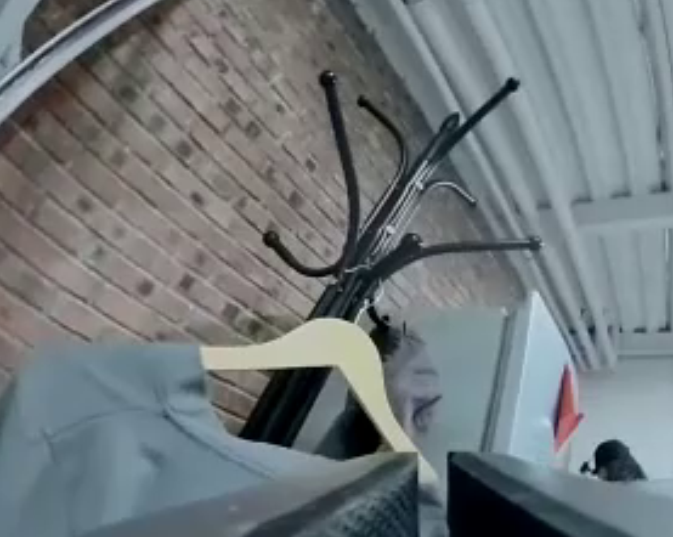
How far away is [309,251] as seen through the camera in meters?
1.048

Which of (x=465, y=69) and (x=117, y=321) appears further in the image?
(x=465, y=69)

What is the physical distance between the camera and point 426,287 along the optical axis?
1.427m

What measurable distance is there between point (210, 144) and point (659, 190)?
221.9cm

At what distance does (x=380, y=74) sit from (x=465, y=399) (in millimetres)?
1237

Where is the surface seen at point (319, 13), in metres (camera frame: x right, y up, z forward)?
(-0.092, 0.857, 1.119)

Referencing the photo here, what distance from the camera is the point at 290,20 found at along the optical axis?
3.404ft

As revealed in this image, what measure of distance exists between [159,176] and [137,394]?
2.060 ft

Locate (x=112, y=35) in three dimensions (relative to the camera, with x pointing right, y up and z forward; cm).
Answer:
(-50.7, 49.4, 70.0)

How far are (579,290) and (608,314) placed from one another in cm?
87.6

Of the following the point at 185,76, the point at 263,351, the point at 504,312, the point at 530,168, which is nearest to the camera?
the point at 263,351

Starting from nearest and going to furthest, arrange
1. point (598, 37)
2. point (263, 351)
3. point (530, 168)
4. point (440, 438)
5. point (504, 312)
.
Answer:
point (263, 351) < point (440, 438) < point (504, 312) < point (598, 37) < point (530, 168)

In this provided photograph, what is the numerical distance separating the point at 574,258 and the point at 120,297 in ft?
6.724

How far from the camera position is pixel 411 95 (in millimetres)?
1468

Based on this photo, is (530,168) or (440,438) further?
(530,168)

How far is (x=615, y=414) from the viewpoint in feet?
8.166

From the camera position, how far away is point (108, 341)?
693 millimetres

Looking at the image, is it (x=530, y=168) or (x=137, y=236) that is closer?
(x=137, y=236)

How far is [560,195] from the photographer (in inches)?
59.12

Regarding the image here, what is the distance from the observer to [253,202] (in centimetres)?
93.7

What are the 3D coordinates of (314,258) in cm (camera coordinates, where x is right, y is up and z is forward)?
(-6.3, 2.7, 105.7)

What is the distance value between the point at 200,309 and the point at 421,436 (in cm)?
56.8

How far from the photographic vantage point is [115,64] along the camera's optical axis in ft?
2.329
